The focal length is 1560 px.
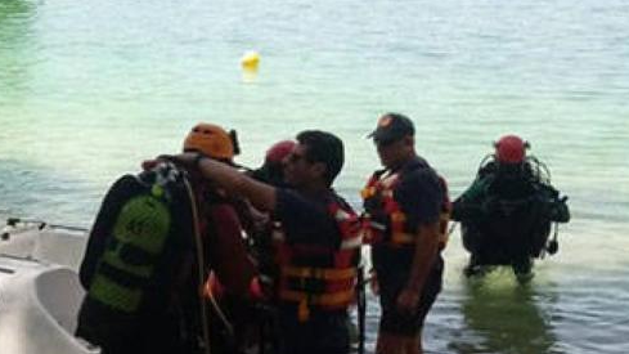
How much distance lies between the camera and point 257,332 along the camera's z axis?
28.6ft

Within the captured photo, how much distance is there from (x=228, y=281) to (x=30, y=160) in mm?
13911

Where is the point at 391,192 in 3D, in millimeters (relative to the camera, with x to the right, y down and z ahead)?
(407, 82, 8339)

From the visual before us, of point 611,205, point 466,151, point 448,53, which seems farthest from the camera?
point 448,53

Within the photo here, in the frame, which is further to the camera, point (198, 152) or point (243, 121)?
point (243, 121)

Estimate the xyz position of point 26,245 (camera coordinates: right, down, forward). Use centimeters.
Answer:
(-196, 46, 1050)

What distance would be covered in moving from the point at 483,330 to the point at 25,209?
6508mm

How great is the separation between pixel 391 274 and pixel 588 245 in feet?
24.4

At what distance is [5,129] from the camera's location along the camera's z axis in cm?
2294

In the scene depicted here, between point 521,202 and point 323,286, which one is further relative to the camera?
point 521,202

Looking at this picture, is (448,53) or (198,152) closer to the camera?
(198,152)

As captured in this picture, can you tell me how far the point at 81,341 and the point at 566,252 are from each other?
7.76 meters

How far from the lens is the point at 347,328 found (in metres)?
6.78

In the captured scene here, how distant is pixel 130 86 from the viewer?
28.2 meters

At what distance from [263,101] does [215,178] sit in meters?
20.3

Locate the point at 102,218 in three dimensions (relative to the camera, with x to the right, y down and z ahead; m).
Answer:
(-0.88, 0.17, 6.45)

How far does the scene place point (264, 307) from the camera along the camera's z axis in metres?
7.41

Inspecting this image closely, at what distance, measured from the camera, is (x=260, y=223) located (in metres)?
7.45

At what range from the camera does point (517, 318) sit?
12610 millimetres

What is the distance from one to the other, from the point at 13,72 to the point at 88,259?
24225mm

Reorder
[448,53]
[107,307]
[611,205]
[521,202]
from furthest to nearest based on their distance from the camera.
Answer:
[448,53] → [611,205] → [521,202] → [107,307]

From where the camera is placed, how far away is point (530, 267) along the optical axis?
13.2m

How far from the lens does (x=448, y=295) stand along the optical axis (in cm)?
1326
